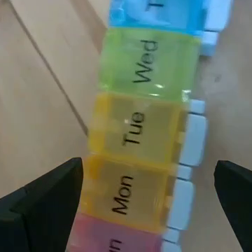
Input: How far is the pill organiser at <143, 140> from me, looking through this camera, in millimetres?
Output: about 103 mm
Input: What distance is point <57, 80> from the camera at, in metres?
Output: about 0.15 m
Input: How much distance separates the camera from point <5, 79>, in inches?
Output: about 6 in
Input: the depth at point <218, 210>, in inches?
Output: about 5 in
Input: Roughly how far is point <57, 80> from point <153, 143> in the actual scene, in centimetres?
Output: about 8 cm
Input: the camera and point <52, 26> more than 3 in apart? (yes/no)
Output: yes
